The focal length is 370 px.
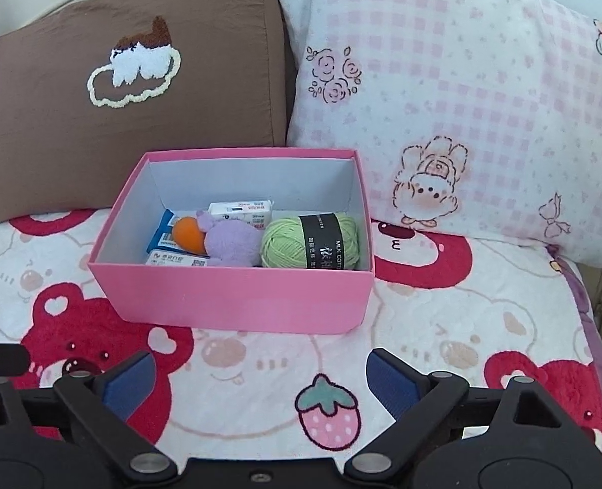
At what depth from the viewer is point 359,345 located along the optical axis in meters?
0.401

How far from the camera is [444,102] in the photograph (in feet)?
1.420

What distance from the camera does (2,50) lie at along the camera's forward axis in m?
0.456

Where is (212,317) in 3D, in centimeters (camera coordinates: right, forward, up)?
(-9.6, 39.5, -7.9)

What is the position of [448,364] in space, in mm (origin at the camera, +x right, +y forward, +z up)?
(168, 381, -130)

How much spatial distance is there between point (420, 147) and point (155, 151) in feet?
1.171

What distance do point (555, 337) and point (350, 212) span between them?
1.085 ft

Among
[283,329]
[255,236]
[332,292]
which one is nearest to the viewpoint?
[332,292]

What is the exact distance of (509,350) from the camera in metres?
0.389

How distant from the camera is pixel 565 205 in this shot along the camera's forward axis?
0.464m

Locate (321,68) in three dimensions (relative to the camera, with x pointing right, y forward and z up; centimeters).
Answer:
(3.1, 44.2, 22.5)

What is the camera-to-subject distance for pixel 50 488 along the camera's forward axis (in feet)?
0.128

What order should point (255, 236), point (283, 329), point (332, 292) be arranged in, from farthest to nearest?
point (255, 236) > point (283, 329) > point (332, 292)

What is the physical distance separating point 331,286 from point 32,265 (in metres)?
0.454

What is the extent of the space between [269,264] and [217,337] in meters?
0.103

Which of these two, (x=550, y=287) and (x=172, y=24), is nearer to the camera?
(x=172, y=24)

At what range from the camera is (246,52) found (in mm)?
428

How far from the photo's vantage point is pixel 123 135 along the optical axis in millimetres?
468

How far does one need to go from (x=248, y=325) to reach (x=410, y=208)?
10.98 inches

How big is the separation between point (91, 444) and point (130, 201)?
42.7 cm

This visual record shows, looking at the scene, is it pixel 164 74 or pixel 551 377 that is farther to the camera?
pixel 164 74

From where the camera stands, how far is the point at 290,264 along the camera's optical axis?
41.3cm

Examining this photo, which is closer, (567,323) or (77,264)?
(567,323)
